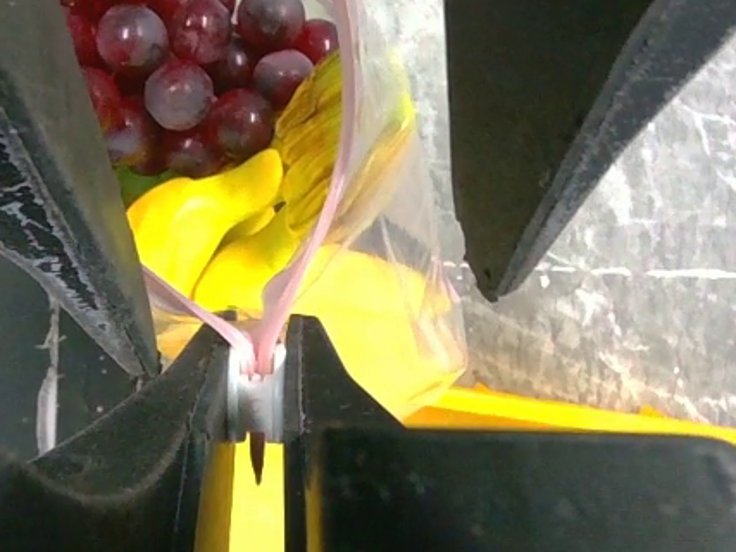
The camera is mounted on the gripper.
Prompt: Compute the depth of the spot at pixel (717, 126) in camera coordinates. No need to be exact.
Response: Around 53 centimeters.

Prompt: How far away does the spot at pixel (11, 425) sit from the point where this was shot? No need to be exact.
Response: Around 45 centimeters.

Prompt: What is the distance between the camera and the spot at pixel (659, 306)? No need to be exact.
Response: Around 54 centimeters.

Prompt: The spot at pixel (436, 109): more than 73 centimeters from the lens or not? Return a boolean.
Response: False

